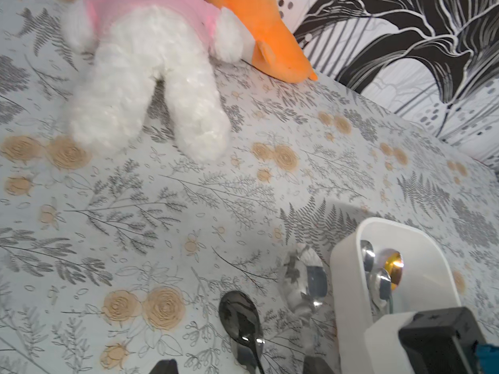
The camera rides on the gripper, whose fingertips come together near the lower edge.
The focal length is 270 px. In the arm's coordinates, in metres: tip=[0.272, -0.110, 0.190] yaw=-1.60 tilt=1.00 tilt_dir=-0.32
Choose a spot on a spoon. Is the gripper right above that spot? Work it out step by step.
Spoon: pixel (238, 314)
Where the gripper would land: (157, 365)
Gap right in the image ≈ 0.077 m
Gap up in the image ≈ 0.045 m
Image right, in the arm's axes = (cos(yaw), sin(yaw)) = (cos(-1.60), sin(-1.60)) = (-0.029, -1.000)
Image up, in the arm's axes = (-sin(yaw), cos(yaw)) = (1.000, -0.029)
Move = gap right × image right + gap up × image up = 0.077 × (-0.029, -1.000) + 0.045 × (1.000, -0.029) = (0.043, -0.078) m
Goal = tip + move = (0.272, -0.110) + (0.043, -0.078) = (0.315, -0.188) m
Length of the move = √(0.043² + (-0.078)²) = 0.089 m
Lined up (within 0.02 m)? 0.089 ≥ 0.02, so no
